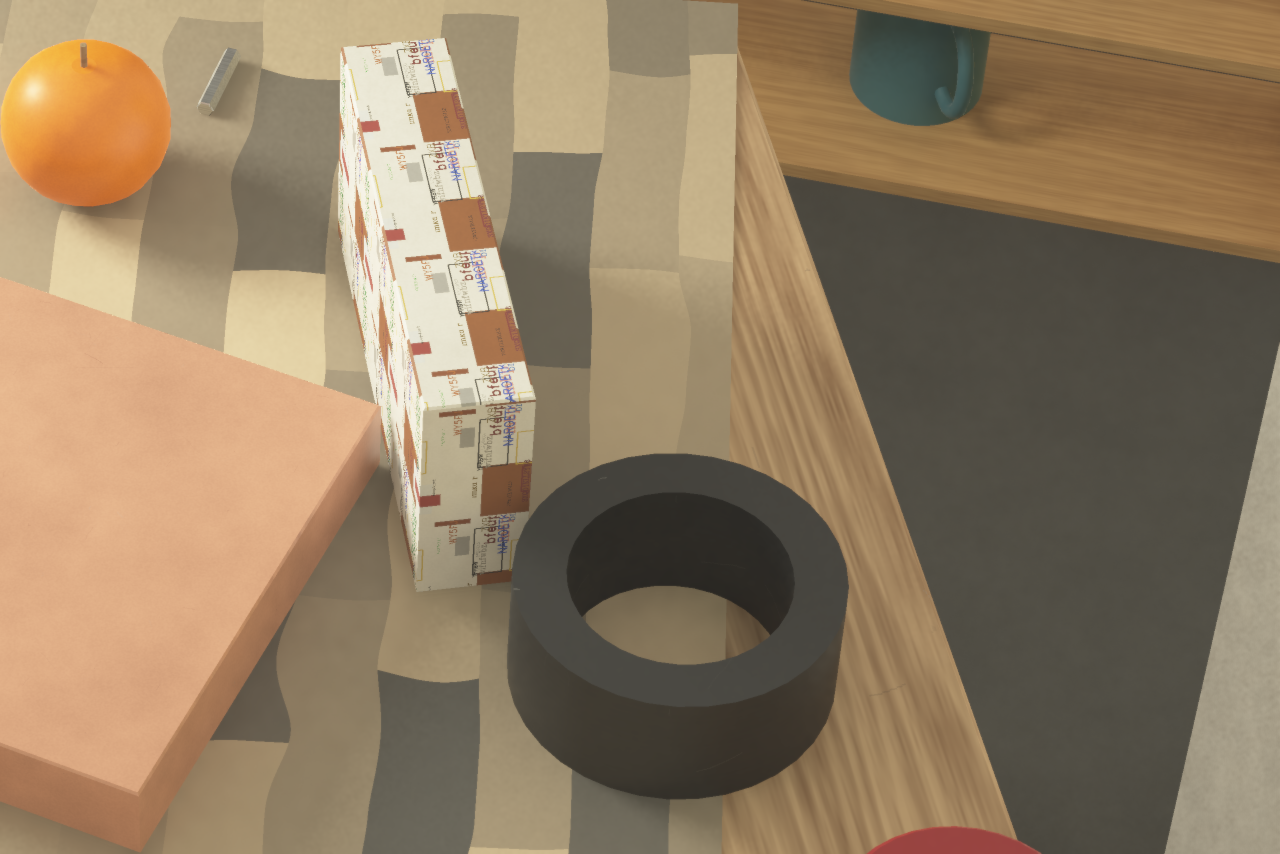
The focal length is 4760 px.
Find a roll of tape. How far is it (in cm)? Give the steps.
Position in the image: (669, 705)
Opposite edges: (653, 797), (696, 455)
Apparent size = √((696 − 653)² + (797 − 455)²) = 345 px
Physical size ≈ 12.1 cm
Distance from the camera = focal length × physical size ÷ apparent size = 4760 × 12.1 ÷ 345 = 166.9 cm
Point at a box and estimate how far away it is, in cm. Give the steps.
Position in the image: (434, 314)
Opposite edges: (378, 44), (494, 582)
Apparent size = √((494 − 378)² + (582 − 44)²) = 550 px
Physical size ≈ 19.9 cm
Distance from the camera = focal length × physical size ÷ apparent size = 4760 × 19.9 ÷ 550 = 172.2 cm
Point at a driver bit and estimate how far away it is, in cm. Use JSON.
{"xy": [218, 81], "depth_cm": 179.0}
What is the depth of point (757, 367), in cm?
171.5
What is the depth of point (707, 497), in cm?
160.4
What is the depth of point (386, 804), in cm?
156.7
